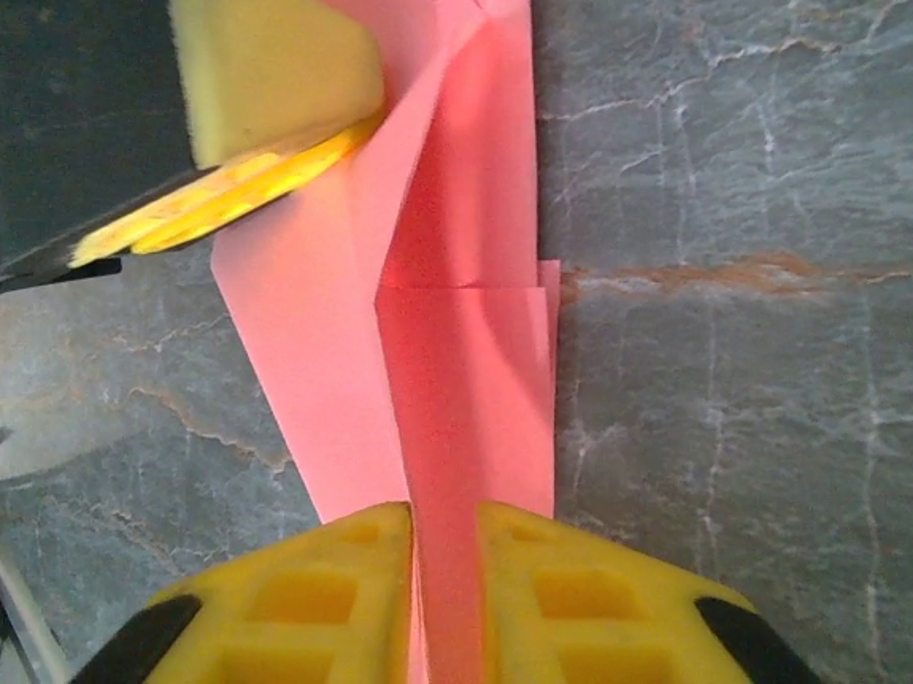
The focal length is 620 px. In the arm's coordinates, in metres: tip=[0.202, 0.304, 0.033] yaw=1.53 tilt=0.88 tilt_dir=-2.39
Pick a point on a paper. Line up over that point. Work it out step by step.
Paper: pixel (391, 295)
Spot straight below the gripper: (515, 511)
Offset right in the image ~ -0.024 m
Offset up in the image ~ 0.039 m
Image right, in the arm's axes = (cos(yaw), sin(yaw)) = (cos(1.53), sin(1.53)) = (0.041, 0.999)
Image up, in the arm's axes = (-sin(yaw), cos(yaw)) = (-0.999, 0.041)
Move = offset right * image right + offset up * image up = -0.024 * (0.041, 0.999) + 0.039 * (-0.999, 0.041) = (-0.040, -0.022) m
Goal = tip + move = (0.202, 0.304) + (-0.040, -0.022) = (0.162, 0.282) m
Distance to move = sqrt((-0.040)**2 + (-0.022)**2) = 0.046 m
Lined up already (within 0.02 m)? 0.046 >= 0.02, so no
